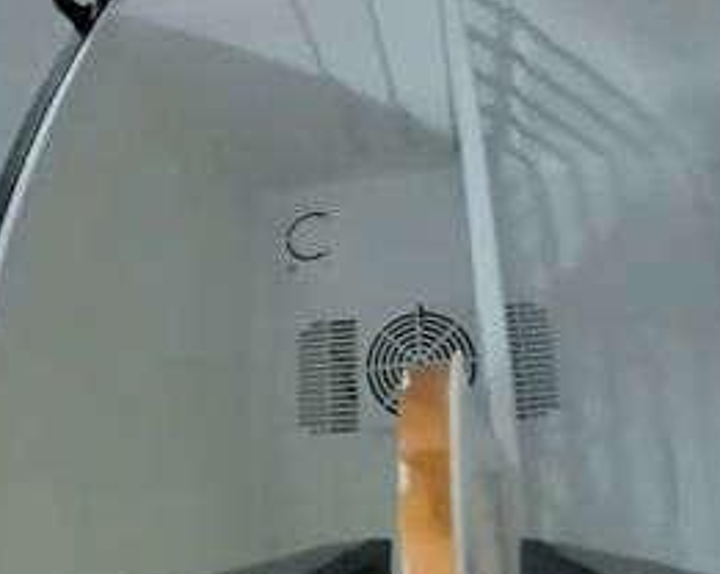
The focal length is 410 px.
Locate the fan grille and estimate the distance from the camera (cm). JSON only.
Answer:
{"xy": [420, 349], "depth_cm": 28.6}

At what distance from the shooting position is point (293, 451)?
0.30 m

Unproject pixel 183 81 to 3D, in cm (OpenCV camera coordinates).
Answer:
(-11.5, -13.1, 25.8)

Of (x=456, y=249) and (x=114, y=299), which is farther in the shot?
(x=456, y=249)

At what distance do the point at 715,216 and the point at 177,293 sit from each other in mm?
382

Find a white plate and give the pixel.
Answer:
(495, 553)

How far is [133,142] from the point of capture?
233 millimetres

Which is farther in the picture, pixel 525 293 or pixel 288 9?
pixel 525 293

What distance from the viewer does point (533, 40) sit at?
22.2 cm

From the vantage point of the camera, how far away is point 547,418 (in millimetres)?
250

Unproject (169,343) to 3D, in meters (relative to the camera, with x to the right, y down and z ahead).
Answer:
(-0.114, 0.031, 0.245)

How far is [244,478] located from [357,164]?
256 millimetres

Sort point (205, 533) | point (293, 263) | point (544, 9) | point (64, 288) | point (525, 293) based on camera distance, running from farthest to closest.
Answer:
point (293, 263), point (525, 293), point (205, 533), point (544, 9), point (64, 288)

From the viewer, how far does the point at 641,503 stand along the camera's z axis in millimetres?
210

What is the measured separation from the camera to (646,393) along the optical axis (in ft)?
0.76

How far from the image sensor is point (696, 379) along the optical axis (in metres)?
0.22

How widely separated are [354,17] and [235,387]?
25.1 cm

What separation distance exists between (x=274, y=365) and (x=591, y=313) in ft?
0.79

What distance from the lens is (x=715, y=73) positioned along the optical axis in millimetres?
202
